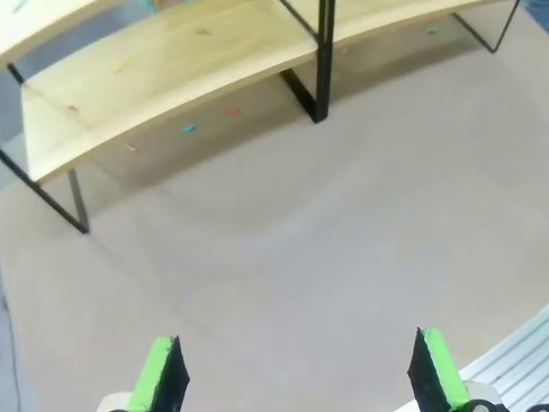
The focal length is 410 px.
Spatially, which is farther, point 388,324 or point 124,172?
point 124,172

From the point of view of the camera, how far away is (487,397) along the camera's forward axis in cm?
9.2

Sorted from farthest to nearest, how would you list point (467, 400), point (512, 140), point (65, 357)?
1. point (512, 140)
2. point (65, 357)
3. point (467, 400)

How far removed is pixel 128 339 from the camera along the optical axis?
0.523 meters

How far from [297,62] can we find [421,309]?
0.364m

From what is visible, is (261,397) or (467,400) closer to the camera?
(467,400)

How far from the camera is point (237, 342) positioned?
1.686 feet

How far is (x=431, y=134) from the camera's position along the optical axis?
2.052 feet

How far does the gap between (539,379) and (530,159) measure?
39.4 centimetres

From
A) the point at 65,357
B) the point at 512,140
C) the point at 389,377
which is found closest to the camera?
the point at 389,377

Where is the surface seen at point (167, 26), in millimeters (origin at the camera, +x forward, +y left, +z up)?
(538, 155, 259)

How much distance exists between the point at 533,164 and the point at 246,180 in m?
0.481

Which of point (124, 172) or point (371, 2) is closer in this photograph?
point (371, 2)

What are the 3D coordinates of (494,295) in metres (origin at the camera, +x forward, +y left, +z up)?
(0.515, -0.314, -0.124)

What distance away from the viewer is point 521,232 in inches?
21.64

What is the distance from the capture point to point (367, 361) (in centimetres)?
49.3

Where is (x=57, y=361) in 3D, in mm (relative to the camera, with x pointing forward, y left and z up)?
(512, 321, -223)

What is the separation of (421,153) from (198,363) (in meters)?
0.452

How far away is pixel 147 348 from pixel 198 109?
388mm

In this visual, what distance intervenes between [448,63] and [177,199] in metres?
0.542

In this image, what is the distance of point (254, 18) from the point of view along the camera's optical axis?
53.0 cm

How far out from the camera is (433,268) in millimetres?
537

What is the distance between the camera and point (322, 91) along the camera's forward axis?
22.54 inches
